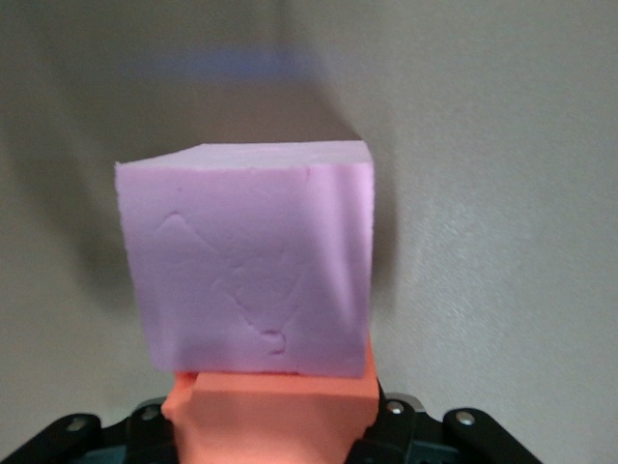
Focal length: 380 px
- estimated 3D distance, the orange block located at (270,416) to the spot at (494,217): 113 mm
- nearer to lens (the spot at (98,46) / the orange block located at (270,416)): The orange block located at (270,416)
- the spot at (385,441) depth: 93 mm
